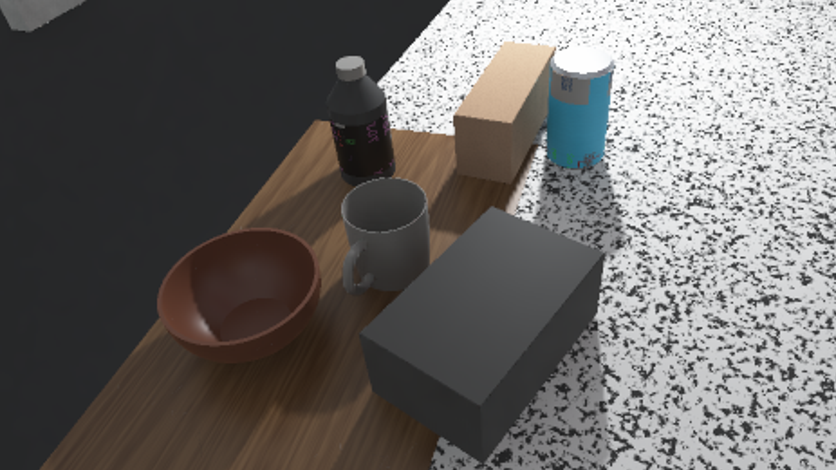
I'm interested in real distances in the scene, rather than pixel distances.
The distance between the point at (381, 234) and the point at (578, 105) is 10.5 in.
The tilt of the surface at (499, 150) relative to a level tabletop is 90 deg.
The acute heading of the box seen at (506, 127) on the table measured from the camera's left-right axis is 66 deg.
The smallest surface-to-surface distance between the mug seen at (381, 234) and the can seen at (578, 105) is 7.6 in.
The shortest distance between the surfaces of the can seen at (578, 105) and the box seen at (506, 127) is 0.8 in.
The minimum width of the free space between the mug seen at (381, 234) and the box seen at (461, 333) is 1.7 in.
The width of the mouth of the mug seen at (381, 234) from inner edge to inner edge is 3.0 in.
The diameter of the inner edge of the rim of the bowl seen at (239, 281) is 5.2 in.
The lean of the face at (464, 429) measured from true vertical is 0 deg.
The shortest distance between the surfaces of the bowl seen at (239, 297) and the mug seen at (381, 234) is 0.7 in.
